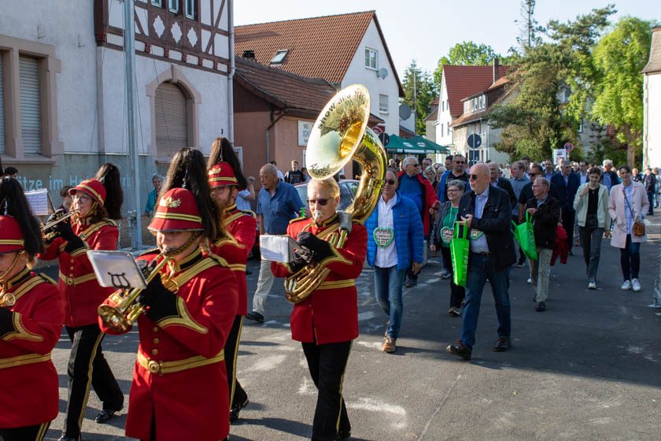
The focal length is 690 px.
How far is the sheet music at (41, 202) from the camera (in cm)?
517.2
